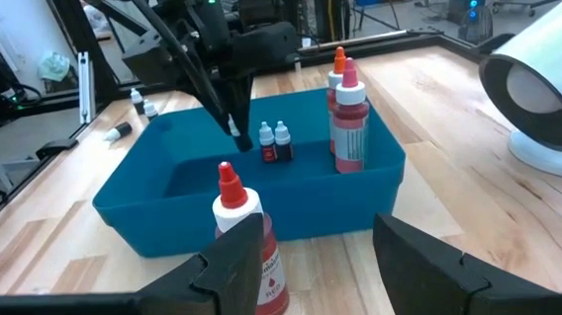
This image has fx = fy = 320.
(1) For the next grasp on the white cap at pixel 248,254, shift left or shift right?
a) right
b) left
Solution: b
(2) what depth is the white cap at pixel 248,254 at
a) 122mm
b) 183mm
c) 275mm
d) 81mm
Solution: d
